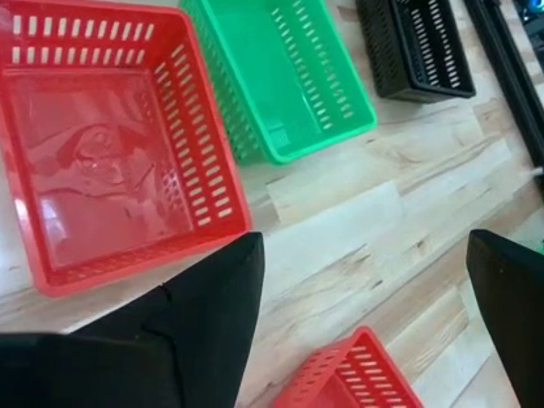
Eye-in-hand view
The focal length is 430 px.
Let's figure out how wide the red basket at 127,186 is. 11.1 cm.
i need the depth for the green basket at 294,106 37.9 cm.
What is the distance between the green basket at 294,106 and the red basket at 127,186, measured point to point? 16.2 cm.
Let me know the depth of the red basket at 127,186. 27.1 cm.
